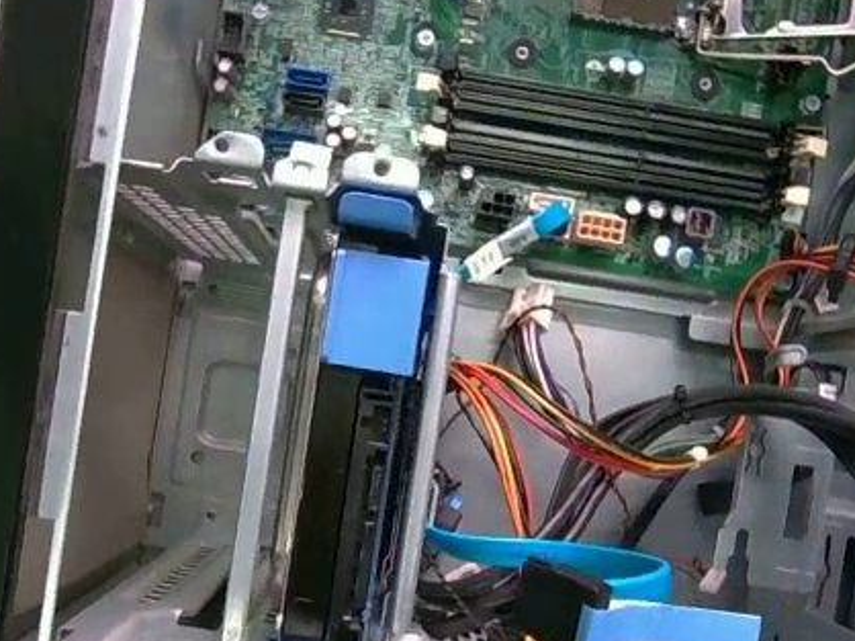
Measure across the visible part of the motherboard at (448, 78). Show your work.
True size ≈ 24.8 cm
Edges: (211, 60), (823, 107)
Apparent size = √((823 − 211)² + (107 − 60)²) = 614 px
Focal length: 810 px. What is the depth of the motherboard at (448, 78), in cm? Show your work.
Distance from the camera = focal length × true size ÷ apparent size = 810 × 24.8 ÷ 614 = 32.7 cm
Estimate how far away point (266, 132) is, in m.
0.321
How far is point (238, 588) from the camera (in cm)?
18.9
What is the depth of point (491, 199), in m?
0.317
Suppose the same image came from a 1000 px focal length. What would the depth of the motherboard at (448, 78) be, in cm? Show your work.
Distance from the camera = focal length × true size ÷ apparent size = 1000 × 24.8 ÷ 614 = 40.4 cm
